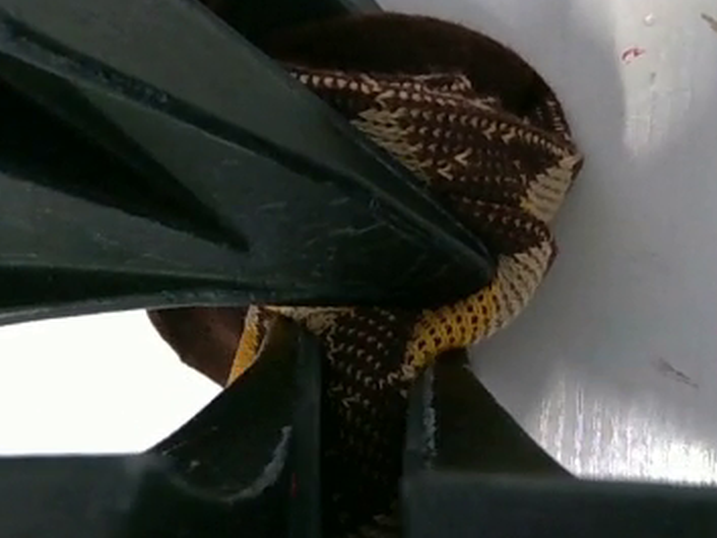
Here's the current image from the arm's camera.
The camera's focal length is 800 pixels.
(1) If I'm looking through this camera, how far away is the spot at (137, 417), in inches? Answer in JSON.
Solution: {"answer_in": 9.2}
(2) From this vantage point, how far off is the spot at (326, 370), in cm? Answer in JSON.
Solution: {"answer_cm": 11.0}
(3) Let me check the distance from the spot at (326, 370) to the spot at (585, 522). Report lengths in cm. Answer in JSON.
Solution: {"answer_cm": 7.9}
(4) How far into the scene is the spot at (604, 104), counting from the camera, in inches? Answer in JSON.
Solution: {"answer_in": 5.2}
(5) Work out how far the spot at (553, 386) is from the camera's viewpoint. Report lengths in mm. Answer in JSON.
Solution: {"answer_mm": 151}
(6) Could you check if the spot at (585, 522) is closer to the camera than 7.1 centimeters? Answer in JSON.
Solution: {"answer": true}
